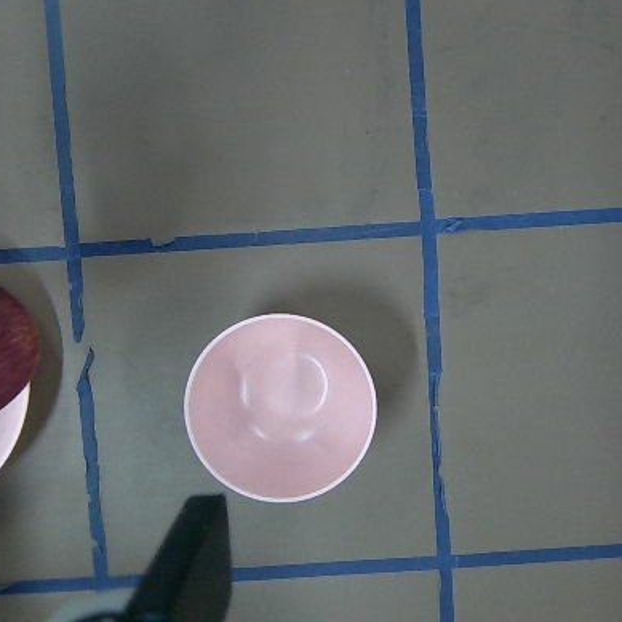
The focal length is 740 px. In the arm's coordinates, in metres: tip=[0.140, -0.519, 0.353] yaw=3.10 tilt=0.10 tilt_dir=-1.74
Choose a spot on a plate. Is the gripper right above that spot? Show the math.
Plate: pixel (280, 390)
Spot straight below the gripper: (411, 321)
Gap right in the picture ≈ -0.091 m
Gap up in the picture ≈ -0.046 m
Picture right, in the arm's axes = (cos(yaw), sin(yaw)) = (cos(3.10), sin(3.10)) = (-0.999, 0.042)
Picture up, in the arm's axes = (-sin(yaw), cos(yaw)) = (-0.042, -0.999)
Move = gap right · picture right + gap up · picture up = -0.091 · (-0.999, 0.042) + (-0.046) · (-0.042, -0.999) = (0.093, 0.042) m
Target = tip + move = (0.140, -0.519) + (0.093, 0.042) = (0.233, -0.477) m
Length of the move = √(0.093² + 0.042²) = 0.102 m
Lined up (within 0.02 m)? 0.102 ≥ 0.02, so no
